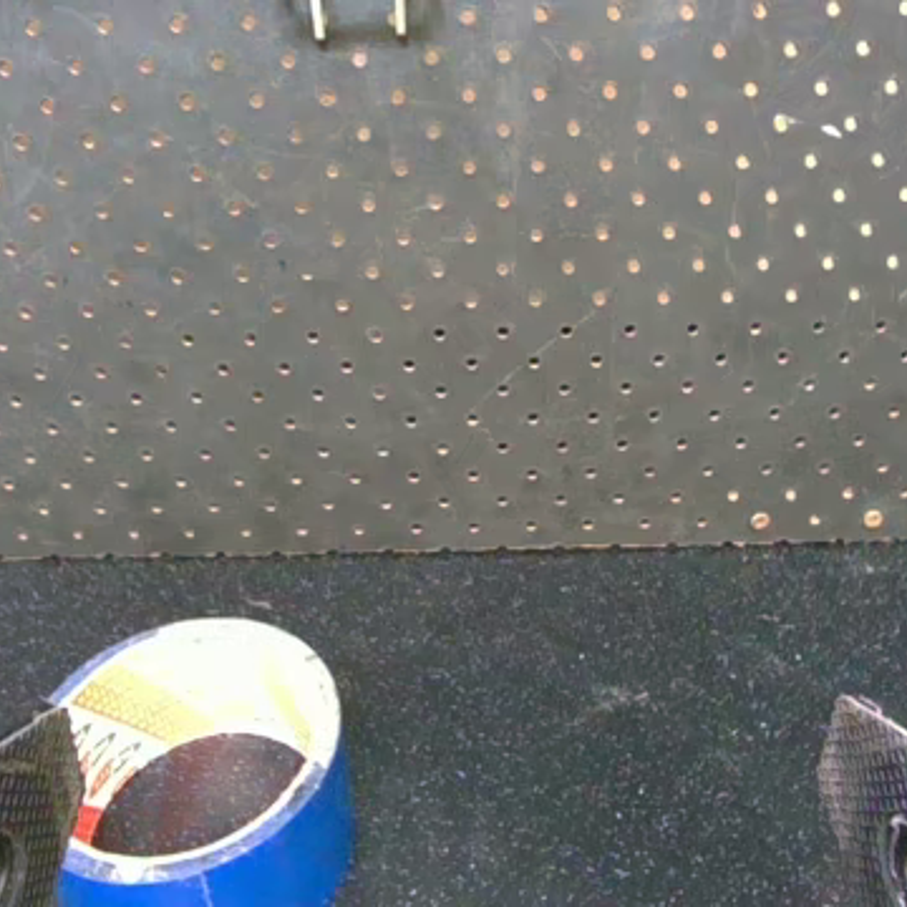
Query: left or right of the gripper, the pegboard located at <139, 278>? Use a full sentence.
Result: In the photo, the pegboard located at <139, 278> is found to the left of the gripper.
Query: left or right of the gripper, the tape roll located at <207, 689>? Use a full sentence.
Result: In the photo, the tape roll located at <207, 689> is found to the left of the gripper.
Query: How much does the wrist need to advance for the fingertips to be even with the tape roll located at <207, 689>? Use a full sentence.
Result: Moving straight along its axis, the tool tip reaches the level of the tape roll located at <207, 689> after 139 mm.
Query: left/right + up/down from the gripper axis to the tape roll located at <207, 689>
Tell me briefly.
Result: Go 88 mm to the left and 131 mm down.
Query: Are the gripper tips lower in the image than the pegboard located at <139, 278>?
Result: Yes.
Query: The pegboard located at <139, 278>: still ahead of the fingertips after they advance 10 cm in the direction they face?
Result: Yes.
